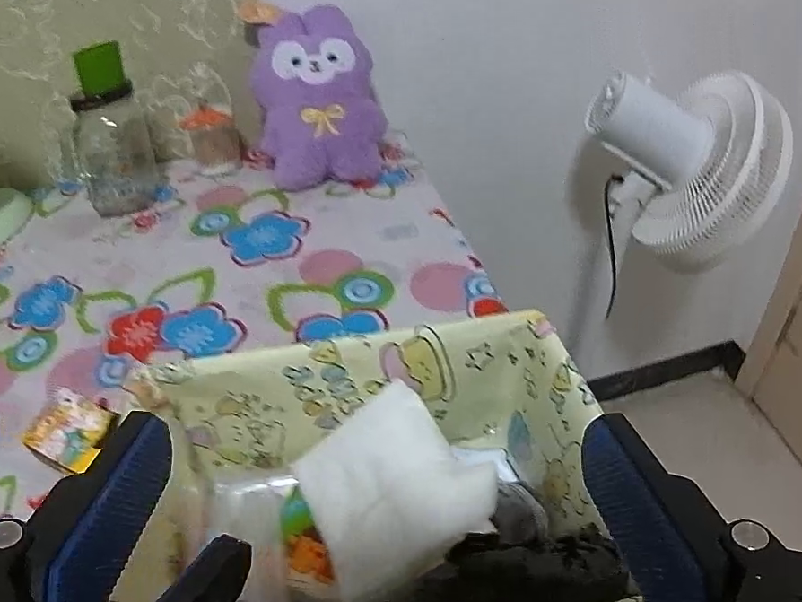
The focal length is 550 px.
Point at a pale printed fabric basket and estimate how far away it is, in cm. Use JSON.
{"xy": [496, 379], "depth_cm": 26.8}
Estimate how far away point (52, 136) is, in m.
0.636
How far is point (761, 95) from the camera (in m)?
0.537
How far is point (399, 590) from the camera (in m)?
0.177
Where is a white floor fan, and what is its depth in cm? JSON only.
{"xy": [710, 156], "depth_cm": 58.8}
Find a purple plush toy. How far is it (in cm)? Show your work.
Location: (312, 67)
Edges: (260, 105), (373, 88)
Apparent size = √((373 − 260)² + (105 − 88)²) = 114 px
Real size ≈ 12.6 cm
Depth = focal length × real size ÷ apparent size = 550 × 12.6 ÷ 114 = 60.8 cm
